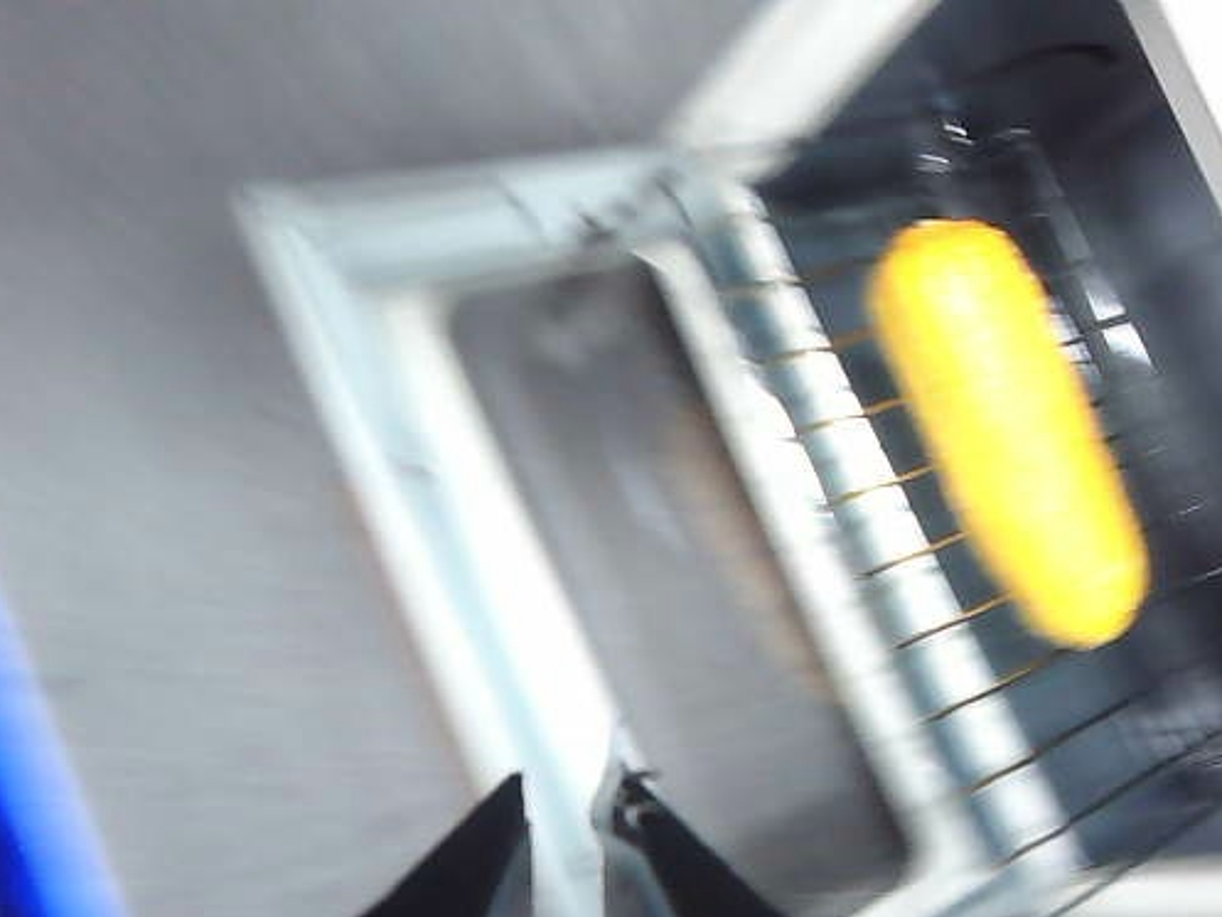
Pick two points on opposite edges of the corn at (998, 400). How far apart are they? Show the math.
Physical size ≈ 13.7 cm
Edge pixels: (919, 223), (1106, 643)
Apparent size = sqrt((1106 - 919)^2 + (643 - 223)^2) = 460 px
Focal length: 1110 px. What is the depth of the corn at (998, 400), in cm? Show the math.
Depth = focal length * physical size / apparent size = 1110 * 13.7 / 460 = 33.1 cm
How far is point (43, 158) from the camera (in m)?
0.343
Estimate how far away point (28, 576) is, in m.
0.311
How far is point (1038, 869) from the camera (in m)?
0.372
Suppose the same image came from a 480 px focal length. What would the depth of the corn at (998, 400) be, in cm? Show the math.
Depth = focal length * physical size / apparent size = 480 * 13.7 / 460 = 14.3 cm
